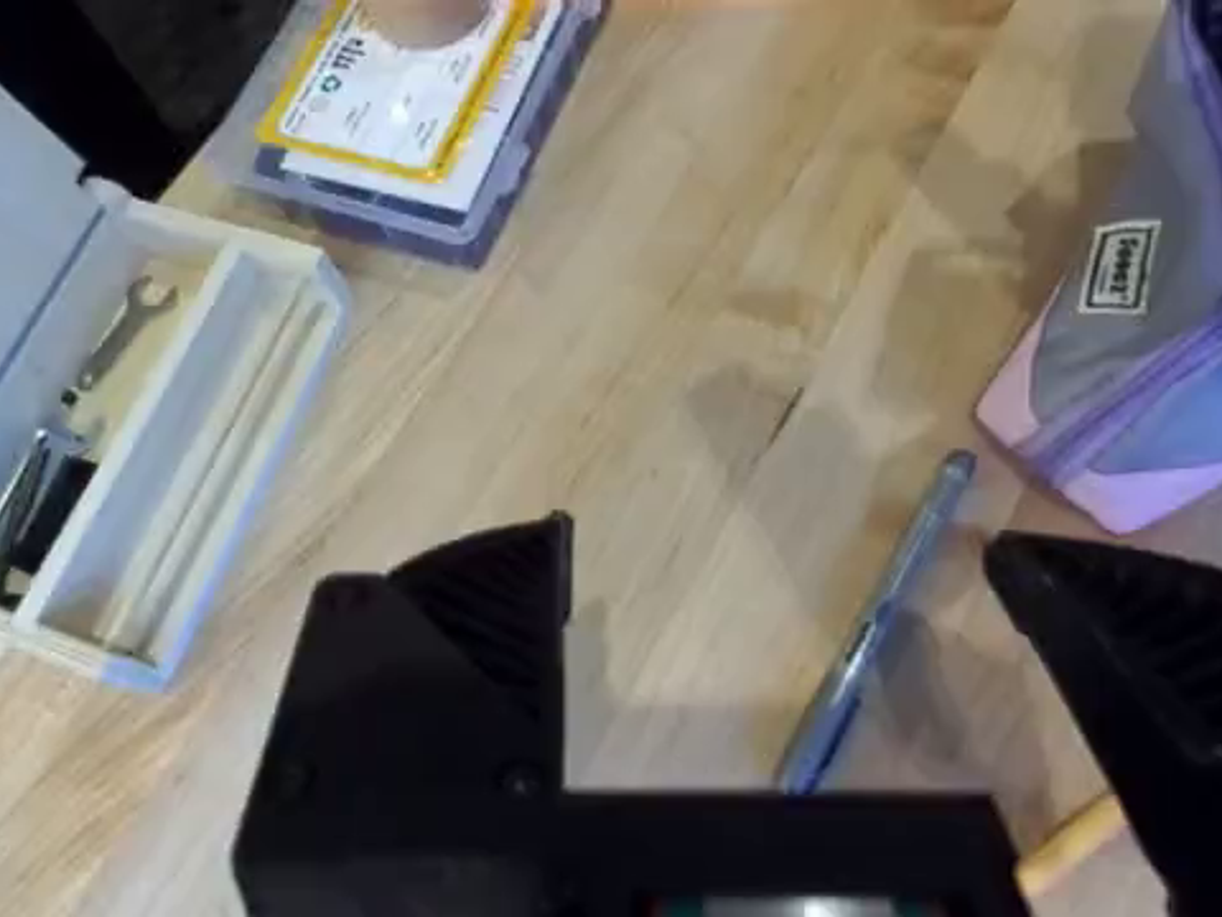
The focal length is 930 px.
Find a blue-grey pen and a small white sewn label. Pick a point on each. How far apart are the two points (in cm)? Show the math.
Blue-grey pen: at (831, 711), depth ≈ 32.4 cm
Small white sewn label: at (1126, 240), depth ≈ 32.4 cm
Gap across the image ≈ 19.4 cm
Depth gap = 32.4 − 32.4 = 0.0 cm
Straight-line distance = √(gap across the image² + depth gap²) = √(19.4² + 0.0²) = 19.4 cm
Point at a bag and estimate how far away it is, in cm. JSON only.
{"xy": [1205, 345], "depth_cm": 27.1}
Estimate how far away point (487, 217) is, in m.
0.406
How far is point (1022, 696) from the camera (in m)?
0.323
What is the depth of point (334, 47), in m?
0.421
